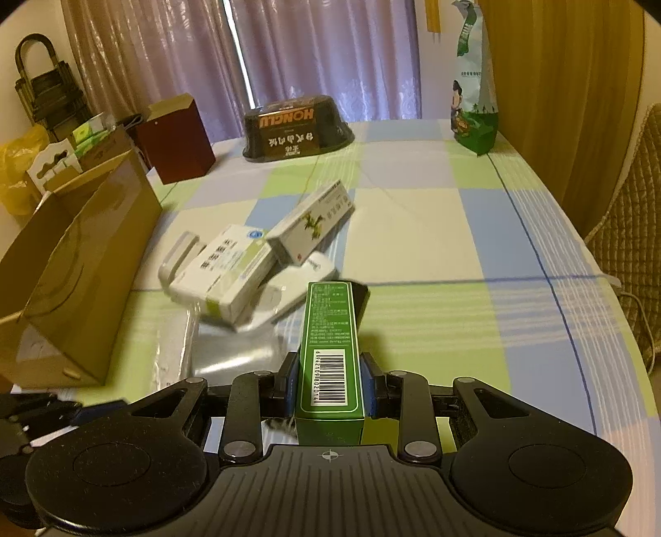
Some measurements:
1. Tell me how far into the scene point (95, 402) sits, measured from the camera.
24.5 cm
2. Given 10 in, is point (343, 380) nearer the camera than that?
Yep
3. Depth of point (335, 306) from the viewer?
16.4 cm
